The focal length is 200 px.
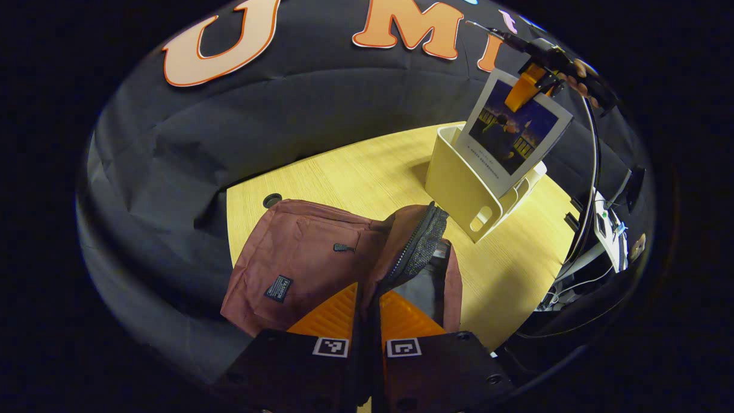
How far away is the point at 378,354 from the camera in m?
0.060

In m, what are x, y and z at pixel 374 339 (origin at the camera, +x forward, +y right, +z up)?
(0.071, 0.004, -0.072)

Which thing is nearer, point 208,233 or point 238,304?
point 238,304

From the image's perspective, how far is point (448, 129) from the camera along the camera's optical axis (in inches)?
16.16

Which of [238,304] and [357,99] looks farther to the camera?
[357,99]

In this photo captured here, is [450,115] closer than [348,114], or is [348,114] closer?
[348,114]

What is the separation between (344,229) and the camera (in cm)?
34.5

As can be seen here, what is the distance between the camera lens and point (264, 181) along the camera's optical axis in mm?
544

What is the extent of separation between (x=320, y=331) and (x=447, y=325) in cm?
30.3

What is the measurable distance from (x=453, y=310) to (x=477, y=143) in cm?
38.2

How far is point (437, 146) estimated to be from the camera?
1.353ft

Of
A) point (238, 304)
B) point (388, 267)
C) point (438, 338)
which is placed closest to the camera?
point (438, 338)

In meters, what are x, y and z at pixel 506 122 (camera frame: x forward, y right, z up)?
(0.261, 0.265, 0.183)

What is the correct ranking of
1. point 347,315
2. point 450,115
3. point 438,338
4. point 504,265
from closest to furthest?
point 438,338, point 347,315, point 504,265, point 450,115

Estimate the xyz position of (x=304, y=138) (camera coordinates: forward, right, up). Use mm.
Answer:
(519, -184, 228)

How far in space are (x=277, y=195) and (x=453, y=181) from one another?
0.463 metres

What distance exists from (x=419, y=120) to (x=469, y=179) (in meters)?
0.476

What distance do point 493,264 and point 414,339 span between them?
429 mm

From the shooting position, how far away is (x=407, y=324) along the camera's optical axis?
8.4cm

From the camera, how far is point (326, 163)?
1.966 feet

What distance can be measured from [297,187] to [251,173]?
0.554 feet

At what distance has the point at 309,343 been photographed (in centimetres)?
6.0

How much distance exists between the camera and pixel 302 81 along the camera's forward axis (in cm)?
34.8
